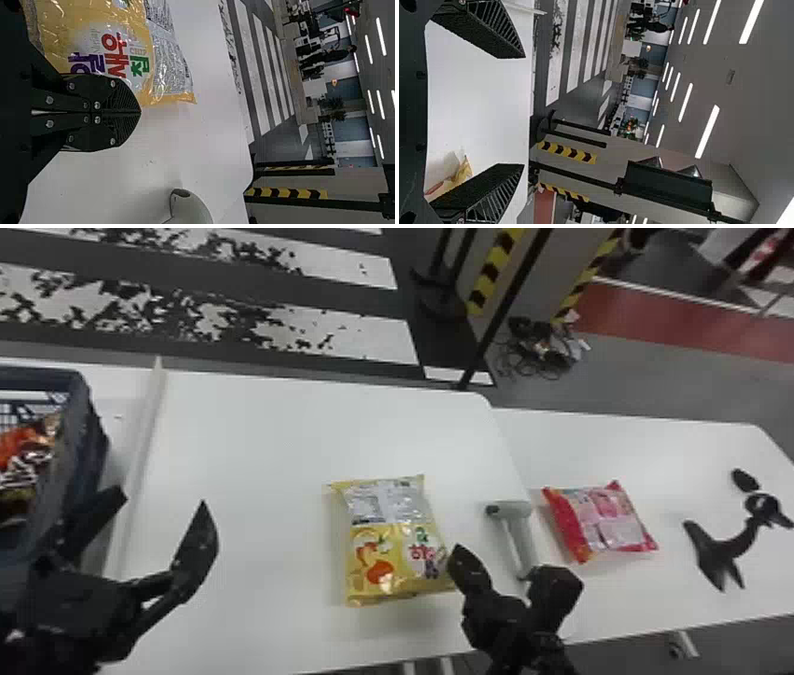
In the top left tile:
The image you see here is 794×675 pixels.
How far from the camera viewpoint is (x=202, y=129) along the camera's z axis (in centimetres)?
42.9

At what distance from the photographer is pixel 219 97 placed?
0.52 metres

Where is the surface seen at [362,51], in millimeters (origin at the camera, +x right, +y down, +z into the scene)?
(7790, -2865, 9689)

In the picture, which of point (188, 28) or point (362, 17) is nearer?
point (188, 28)

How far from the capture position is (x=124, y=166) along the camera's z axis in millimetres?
264

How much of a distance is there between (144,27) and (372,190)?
246.7 centimetres

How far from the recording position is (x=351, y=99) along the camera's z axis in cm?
1225.9

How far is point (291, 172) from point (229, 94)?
5.957 ft

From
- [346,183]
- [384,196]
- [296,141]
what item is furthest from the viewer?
[296,141]

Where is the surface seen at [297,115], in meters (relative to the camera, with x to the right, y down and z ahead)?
(2.936, 0.126, 6.109)

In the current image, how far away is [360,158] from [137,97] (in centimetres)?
1538.6

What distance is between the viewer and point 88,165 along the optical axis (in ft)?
0.74

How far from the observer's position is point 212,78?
1.661 feet

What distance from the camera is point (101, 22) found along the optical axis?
0.638 ft

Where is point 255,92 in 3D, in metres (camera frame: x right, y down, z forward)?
(0.872, -0.289, 3.208)

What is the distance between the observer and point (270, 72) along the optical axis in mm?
4228

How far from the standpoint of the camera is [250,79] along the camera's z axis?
308.5 centimetres

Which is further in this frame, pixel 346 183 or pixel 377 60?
pixel 377 60

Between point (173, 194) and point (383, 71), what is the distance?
9.62 metres

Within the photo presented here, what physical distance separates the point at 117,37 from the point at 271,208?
2.46 meters

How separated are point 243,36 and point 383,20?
19.125 ft

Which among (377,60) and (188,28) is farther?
(377,60)

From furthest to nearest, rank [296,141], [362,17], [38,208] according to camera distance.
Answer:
[362,17]
[296,141]
[38,208]
